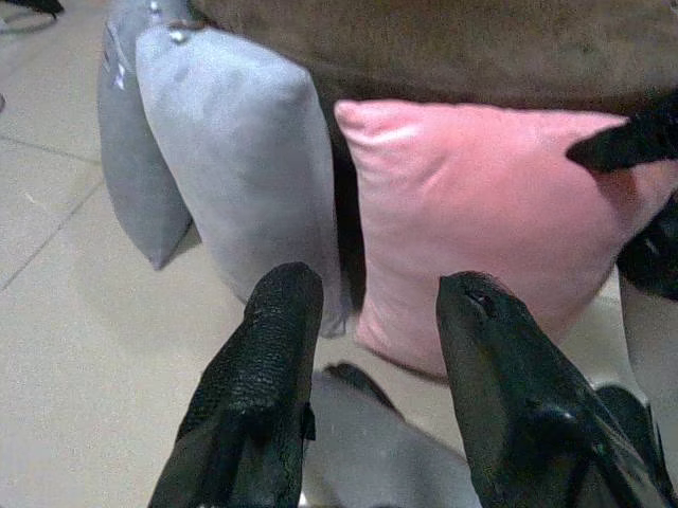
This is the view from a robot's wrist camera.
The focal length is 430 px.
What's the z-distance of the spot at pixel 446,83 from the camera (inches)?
I'd say 15.1 inches.

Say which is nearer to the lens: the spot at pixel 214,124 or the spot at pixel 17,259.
The spot at pixel 214,124.

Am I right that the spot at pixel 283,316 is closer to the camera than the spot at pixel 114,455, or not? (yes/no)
yes

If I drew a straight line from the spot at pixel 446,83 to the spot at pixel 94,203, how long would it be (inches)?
That's roughly 29.9 inches.

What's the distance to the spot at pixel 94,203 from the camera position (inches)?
I'd say 33.7 inches.

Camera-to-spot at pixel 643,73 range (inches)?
The spot at pixel 643,73 sits about 13.7 inches away.

